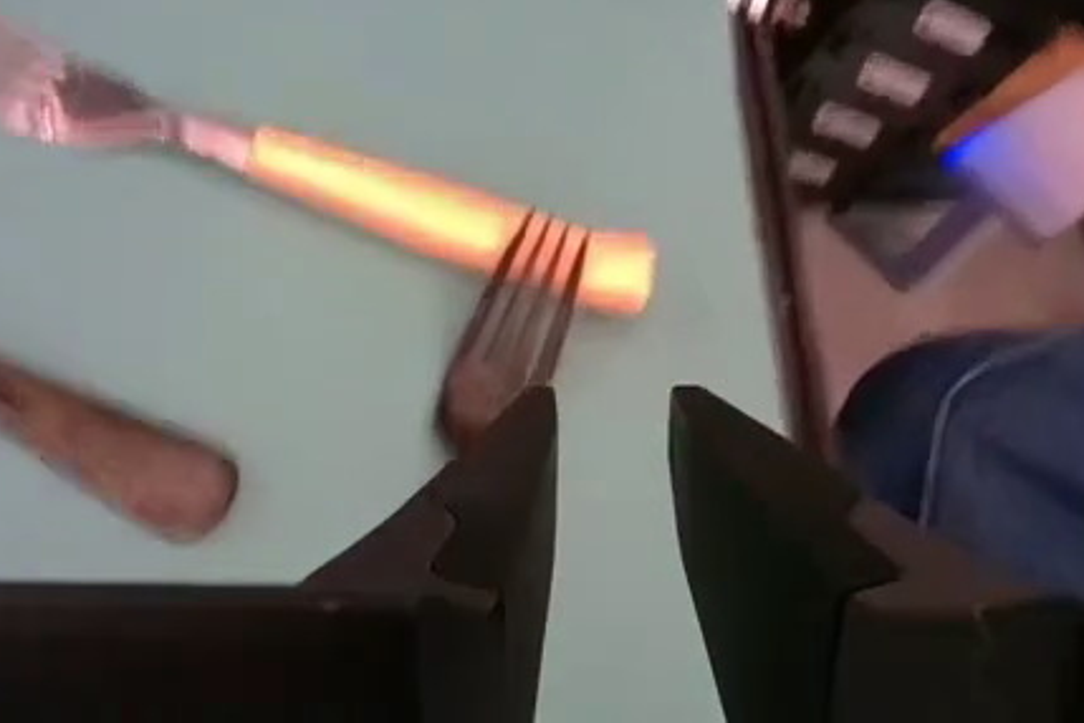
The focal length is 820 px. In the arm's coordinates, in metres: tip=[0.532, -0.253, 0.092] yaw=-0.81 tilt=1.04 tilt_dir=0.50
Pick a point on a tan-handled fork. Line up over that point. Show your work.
Tan-handled fork: pixel (299, 168)
Where the gripper would land: (414, 590)
Offset right in the picture: about -0.043 m
Offset up in the picture: about 0.096 m
Picture right, in the arm's axes = (cos(yaw), sin(yaw)) = (cos(-0.81), sin(-0.81)) = (0.689, -0.724)
Picture up, in the arm's axes = (-sin(yaw), cos(yaw)) = (0.724, 0.689)
Move = offset right * picture right + offset up * picture up = -0.043 * (0.689, -0.724) + 0.096 * (0.724, 0.689) = (0.040, 0.097) m
Goal = tip + move = (0.532, -0.253) + (0.040, 0.097) = (0.572, -0.156) m
Length of the move = sqrt(0.040^2 + 0.097^2) = 0.105 m
Already lined up (within 0.02 m)? 0.105 >= 0.02, so no
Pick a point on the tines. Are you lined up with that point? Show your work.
Tines: pixel (524, 307)
Where the gripper would land: (414, 590)
Offset right in the picture: about 0.020 m
Offset up in the picture: about 0.072 m
Picture right, in the arm's axes = (cos(yaw), sin(yaw)) = (cos(-0.81), sin(-0.81)) = (0.689, -0.724)
Picture up, in the arm's axes = (-sin(yaw), cos(yaw)) = (0.724, 0.689)
Move = offset right * picture right + offset up * picture up = 0.020 * (0.689, -0.724) + 0.072 * (0.724, 0.689) = (0.066, 0.035) m
Goal = tip + move = (0.532, -0.253) + (0.066, 0.035) = (0.598, -0.218) m
Length of the move = sqrt(0.066^2 + 0.035^2) = 0.075 m
Lined up (within 0.02 m)? 0.075 >= 0.02, so no
